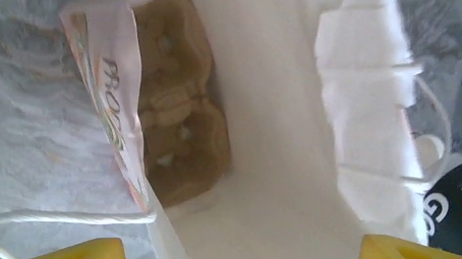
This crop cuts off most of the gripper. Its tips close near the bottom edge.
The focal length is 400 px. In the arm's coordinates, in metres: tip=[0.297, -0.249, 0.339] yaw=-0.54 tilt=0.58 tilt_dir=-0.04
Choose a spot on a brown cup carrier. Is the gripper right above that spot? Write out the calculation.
Brown cup carrier: pixel (174, 109)
Where the gripper would land: (66, 91)
Offset right in the image ≈ 0.087 m
Offset up in the image ≈ -0.017 m
Image right, in the arm's axes = (cos(yaw), sin(yaw)) = (cos(-0.54), sin(-0.54)) = (0.858, -0.514)
Image up, in the arm's axes = (-sin(yaw), cos(yaw)) = (0.514, 0.858)
Move = offset right × image right + offset up × image up = 0.087 × (0.858, -0.514) + (-0.017) × (0.514, 0.858) = (0.066, -0.059) m
Target = tip + move = (0.297, -0.249) + (0.066, -0.059) = (0.363, -0.308) m
Length of the move = √(0.066² + (-0.059)²) = 0.089 m
Lined up (within 0.02 m)? 0.089 ≥ 0.02, so no
